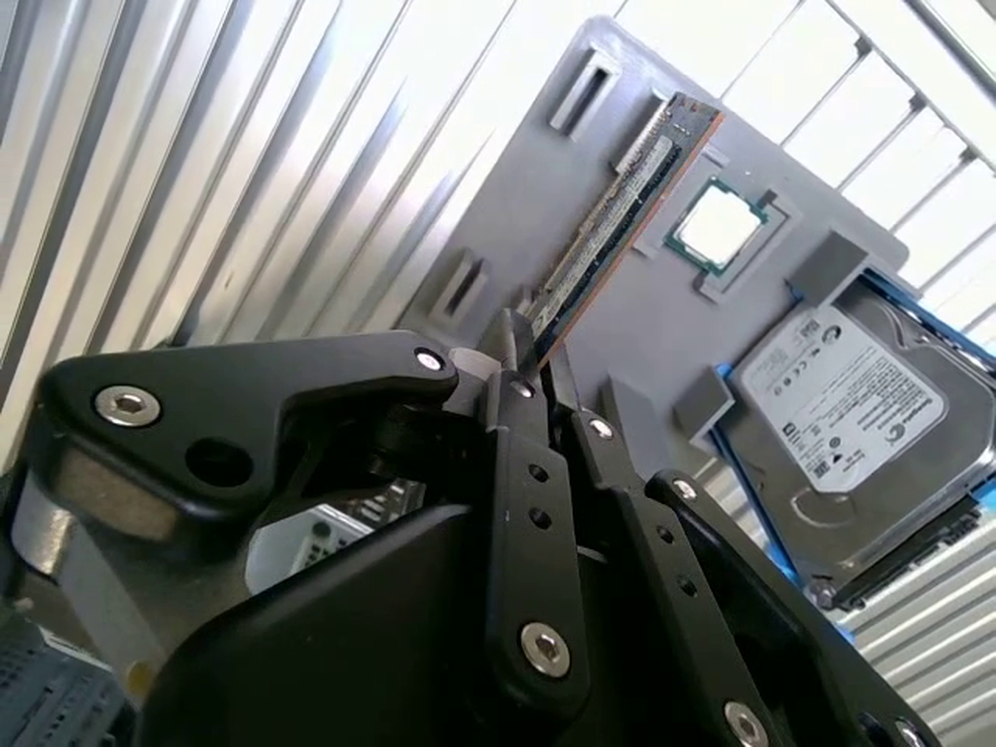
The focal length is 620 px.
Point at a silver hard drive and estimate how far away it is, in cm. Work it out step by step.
Position in the image: (859, 427)
Endpoints: (761, 503), (963, 356)
Size in pixels = sqrt((963 - 761)^2 + (503 - 356)^2) = 250 px
Actual size: about 9.8 cm
Distance from the camera = focal length * actual size / size in pixels = 620 * 9.8 / 250 = 24.3 cm
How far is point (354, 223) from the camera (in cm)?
32.1
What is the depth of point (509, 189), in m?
0.306
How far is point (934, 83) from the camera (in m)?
0.282
